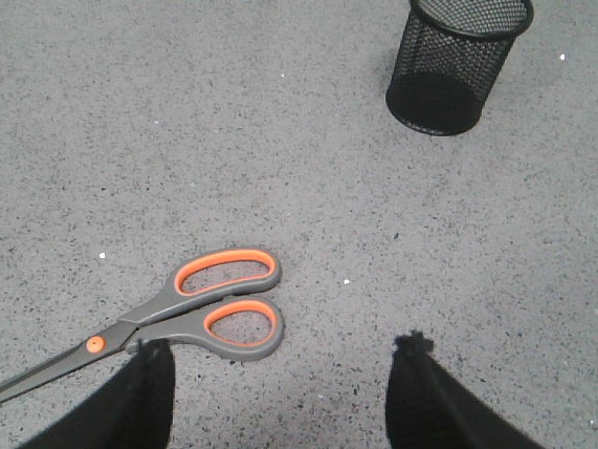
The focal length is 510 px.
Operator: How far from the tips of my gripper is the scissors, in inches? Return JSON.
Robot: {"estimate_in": 8.5}
